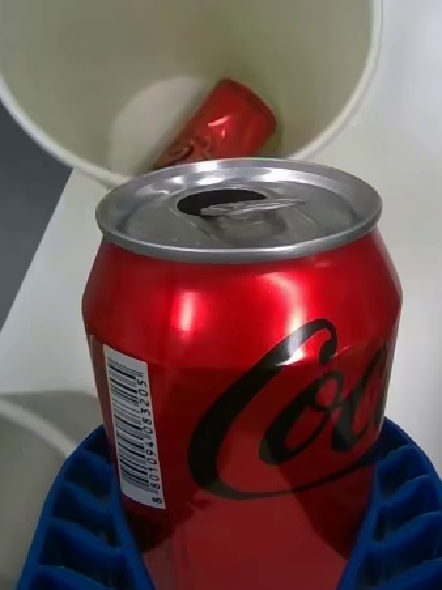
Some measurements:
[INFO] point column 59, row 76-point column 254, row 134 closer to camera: Point column 59, row 76.
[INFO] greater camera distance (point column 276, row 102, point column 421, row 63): Point column 421, row 63.
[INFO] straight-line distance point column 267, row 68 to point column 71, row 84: 6.0 inches.
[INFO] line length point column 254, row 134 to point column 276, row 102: 1.3 inches.
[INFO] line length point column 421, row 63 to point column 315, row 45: 9.7 inches.
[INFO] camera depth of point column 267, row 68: 15.9 inches.
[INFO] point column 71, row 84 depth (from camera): 14.5 inches.
